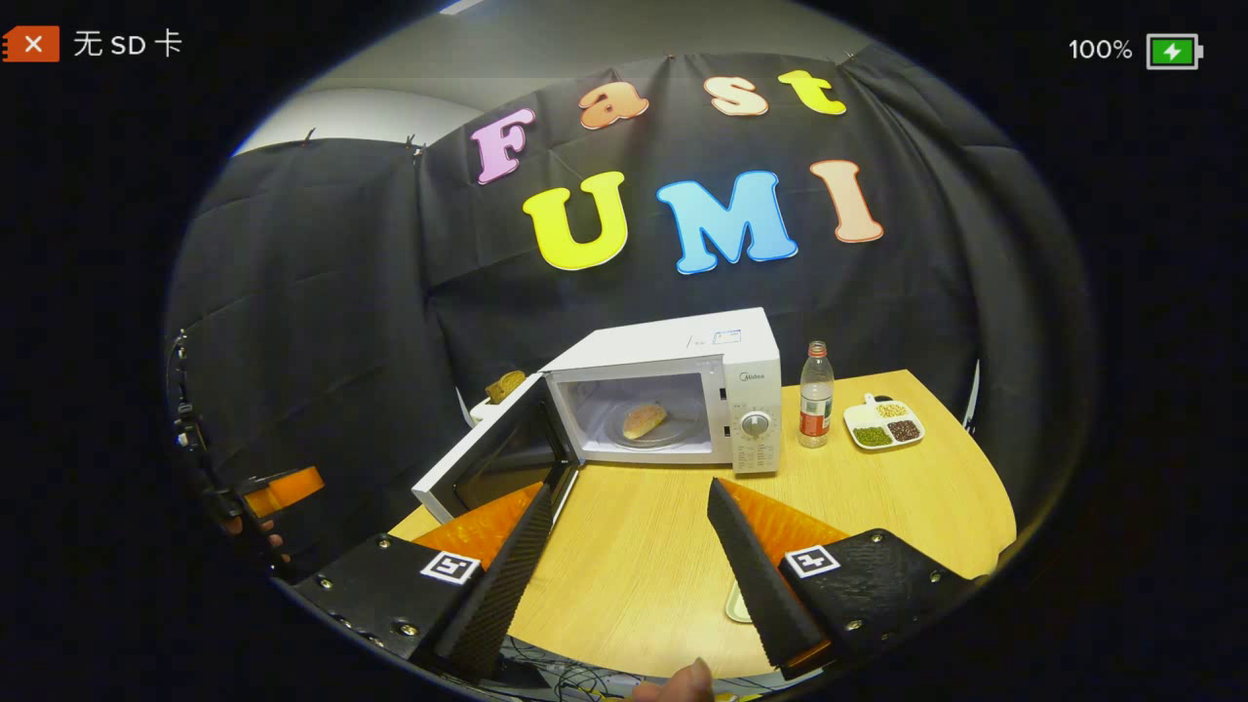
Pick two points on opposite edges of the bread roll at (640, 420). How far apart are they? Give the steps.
Actual size ≈ 10.3 cm
Edge pixels: (622, 433), (662, 406)
Apparent size = √((662 - 622)² + (433 - 406)²) = 48 px
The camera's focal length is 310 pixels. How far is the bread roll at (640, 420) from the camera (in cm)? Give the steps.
Depth = focal length · actual size / apparent size = 310 · 10.3 / 48 = 66.5 cm
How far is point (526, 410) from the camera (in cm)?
47.5
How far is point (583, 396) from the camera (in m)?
0.687
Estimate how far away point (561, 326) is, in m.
0.861
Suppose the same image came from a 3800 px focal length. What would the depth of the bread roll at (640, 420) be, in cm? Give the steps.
Depth = focal length · actual size / apparent size = 3800 · 10.3 / 48 = 815.4 cm
